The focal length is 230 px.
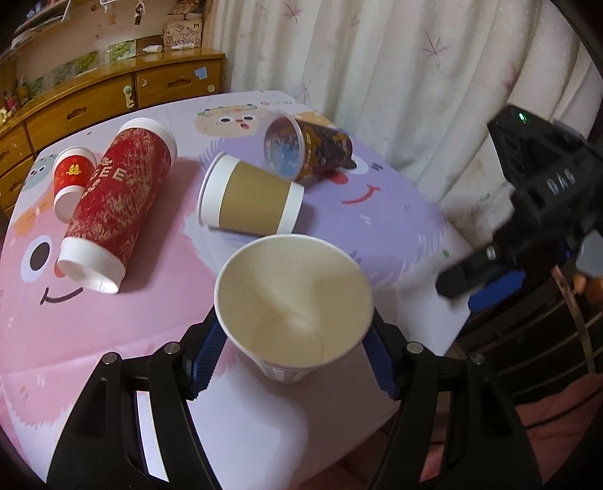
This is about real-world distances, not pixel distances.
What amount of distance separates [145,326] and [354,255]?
212mm

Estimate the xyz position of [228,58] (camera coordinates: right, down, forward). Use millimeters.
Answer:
(-251, -681, 661)

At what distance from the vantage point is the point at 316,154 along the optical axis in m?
0.249

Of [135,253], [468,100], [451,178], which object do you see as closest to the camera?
[135,253]

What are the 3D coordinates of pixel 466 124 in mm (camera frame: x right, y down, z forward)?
(248, -163, 235)

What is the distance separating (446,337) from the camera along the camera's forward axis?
193 mm

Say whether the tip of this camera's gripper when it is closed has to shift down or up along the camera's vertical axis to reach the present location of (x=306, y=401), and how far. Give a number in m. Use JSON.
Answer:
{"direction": "down", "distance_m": 0.087}

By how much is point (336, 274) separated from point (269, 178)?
0.114 m

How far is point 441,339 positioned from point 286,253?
19.7 centimetres

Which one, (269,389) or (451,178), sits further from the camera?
(451,178)

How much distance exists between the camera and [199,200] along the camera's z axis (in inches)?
6.95

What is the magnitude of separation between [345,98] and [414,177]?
24.6cm

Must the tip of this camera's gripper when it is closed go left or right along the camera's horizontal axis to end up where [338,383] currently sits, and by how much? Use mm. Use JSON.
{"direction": "right", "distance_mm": 35}

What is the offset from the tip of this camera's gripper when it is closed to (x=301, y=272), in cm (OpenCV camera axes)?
(0.4, -1.5, 0.1)

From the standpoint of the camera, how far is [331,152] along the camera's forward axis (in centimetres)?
26.6

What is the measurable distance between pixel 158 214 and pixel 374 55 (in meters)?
0.502

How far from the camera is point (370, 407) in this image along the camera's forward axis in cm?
14.3

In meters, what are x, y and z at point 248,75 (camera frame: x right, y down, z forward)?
(-0.150, -0.526, 0.609)

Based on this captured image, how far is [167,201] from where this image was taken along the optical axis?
233 mm

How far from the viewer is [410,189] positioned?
0.346 meters

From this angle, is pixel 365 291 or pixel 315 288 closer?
pixel 365 291

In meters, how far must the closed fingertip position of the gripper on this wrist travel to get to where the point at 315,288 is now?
0.014

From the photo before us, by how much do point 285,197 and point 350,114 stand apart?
0.391 meters

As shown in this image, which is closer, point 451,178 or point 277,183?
point 277,183

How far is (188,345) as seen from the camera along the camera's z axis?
2.87 inches

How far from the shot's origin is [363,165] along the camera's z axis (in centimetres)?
36.1

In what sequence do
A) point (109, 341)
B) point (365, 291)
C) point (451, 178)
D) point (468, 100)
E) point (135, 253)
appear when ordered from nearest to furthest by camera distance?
point (365, 291) < point (109, 341) < point (135, 253) < point (468, 100) < point (451, 178)
